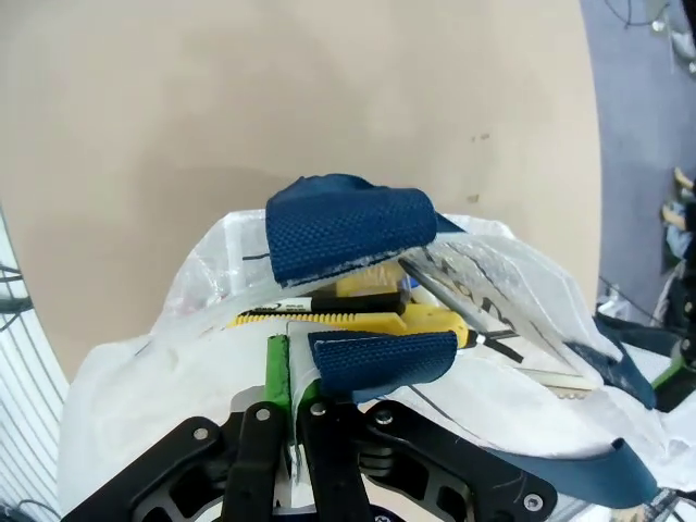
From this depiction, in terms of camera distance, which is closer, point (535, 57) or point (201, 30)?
point (201, 30)

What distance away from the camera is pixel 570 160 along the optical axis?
0.372 metres

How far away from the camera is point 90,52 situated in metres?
0.223

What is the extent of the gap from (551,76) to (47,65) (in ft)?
1.546

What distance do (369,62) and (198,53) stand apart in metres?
0.144

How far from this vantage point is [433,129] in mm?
335

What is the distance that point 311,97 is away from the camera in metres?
0.307

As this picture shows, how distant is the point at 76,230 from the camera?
27.4 cm

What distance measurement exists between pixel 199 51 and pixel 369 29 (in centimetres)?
14.5

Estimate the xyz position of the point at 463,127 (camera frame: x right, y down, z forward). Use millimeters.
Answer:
(107, -131, 340)

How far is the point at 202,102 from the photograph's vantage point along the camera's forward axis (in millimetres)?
283

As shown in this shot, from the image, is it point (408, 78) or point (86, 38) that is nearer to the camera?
point (86, 38)

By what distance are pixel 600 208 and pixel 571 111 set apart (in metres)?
0.122

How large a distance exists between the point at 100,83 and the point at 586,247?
516 mm

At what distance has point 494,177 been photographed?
359 mm

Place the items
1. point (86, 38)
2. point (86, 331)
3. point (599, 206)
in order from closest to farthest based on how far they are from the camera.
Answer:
1. point (86, 38)
2. point (86, 331)
3. point (599, 206)

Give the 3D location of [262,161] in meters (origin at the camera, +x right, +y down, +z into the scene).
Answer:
(-0.071, -0.089, 0.313)

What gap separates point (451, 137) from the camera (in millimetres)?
340

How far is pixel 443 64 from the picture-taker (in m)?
0.319

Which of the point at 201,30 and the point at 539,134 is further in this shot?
the point at 539,134

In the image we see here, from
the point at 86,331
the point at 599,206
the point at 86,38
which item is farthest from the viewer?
the point at 599,206

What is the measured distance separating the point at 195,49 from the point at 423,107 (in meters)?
0.202

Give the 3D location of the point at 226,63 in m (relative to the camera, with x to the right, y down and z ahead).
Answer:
(-0.099, -0.167, 0.281)
